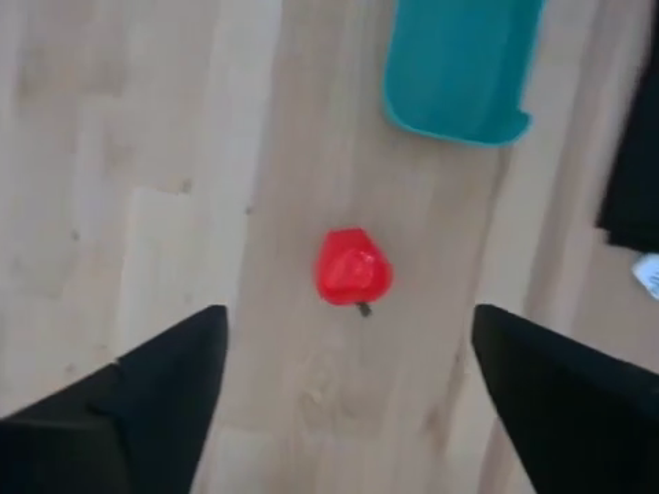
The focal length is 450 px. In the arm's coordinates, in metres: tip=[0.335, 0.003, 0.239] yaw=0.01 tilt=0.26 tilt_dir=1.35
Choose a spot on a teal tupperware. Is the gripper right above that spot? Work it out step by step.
Teal tupperware: at (464, 40)
Spot straight below the gripper: (309, 246)
Gap right in the picture ≈ 0.117 m
Gap up in the picture ≈ 0.155 m
Picture right, in the arm's axes = (cos(yaw), sin(yaw)) = (cos(0.01), sin(0.01)) = (1.000, 0.010)
Picture up, in the arm's axes = (-sin(yaw), cos(yaw)) = (-0.010, 1.000)
Move = gap right × picture right + gap up × picture up = 0.117 × (1.000, 0.010) + 0.155 × (-0.010, 1.000) = (0.115, 0.156) m
Goal = tip + move = (0.335, 0.003) + (0.115, 0.156) = (0.450, 0.159) m
Length of the move = √(0.115² + 0.156²) = 0.194 m
Lined up (within 0.02 m)? 0.194 ≥ 0.02, so no
